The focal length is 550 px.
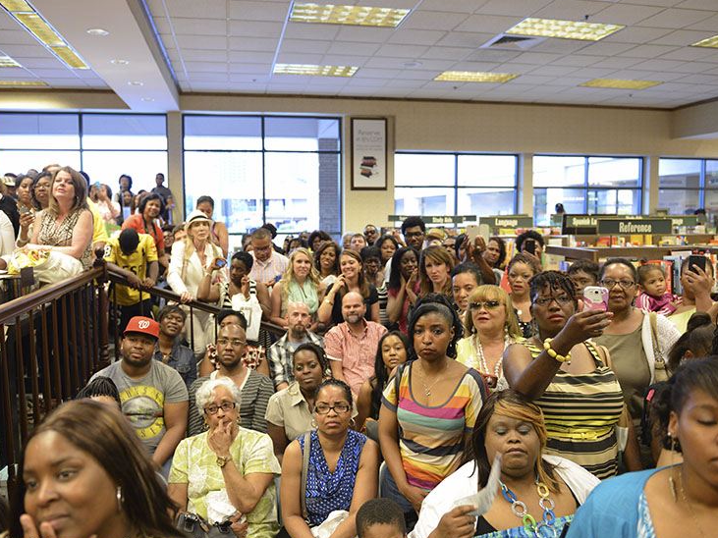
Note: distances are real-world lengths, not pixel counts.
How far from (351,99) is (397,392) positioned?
32.0 feet

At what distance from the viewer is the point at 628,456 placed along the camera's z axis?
2.26 m

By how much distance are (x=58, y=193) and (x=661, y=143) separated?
13730mm

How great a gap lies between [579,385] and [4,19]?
7.34 m

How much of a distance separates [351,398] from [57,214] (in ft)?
7.55

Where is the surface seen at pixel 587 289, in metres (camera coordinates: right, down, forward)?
(0.71, 0.06, 1.76)

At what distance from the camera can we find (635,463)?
7.43ft

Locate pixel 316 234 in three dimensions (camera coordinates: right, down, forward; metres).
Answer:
(-0.51, -0.42, 6.56)

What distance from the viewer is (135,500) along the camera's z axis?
1.21 m

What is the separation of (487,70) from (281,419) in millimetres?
7877

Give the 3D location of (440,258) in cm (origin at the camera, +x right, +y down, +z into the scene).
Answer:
(59, -7, 402)

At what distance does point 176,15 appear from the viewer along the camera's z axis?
21.1 ft

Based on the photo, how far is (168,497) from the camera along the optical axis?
4.35 ft

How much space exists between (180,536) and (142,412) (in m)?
1.90

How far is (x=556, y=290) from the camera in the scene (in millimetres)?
2206

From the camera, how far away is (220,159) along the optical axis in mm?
11237

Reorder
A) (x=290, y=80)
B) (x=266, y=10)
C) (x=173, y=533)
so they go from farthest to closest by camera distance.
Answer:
(x=290, y=80) → (x=266, y=10) → (x=173, y=533)

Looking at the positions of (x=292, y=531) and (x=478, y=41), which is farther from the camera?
(x=478, y=41)

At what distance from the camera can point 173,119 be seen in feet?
35.5

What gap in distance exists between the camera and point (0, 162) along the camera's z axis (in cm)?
1037

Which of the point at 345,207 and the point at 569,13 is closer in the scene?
the point at 569,13

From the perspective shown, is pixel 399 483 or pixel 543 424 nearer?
pixel 543 424

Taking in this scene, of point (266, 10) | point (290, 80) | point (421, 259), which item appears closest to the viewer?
point (421, 259)
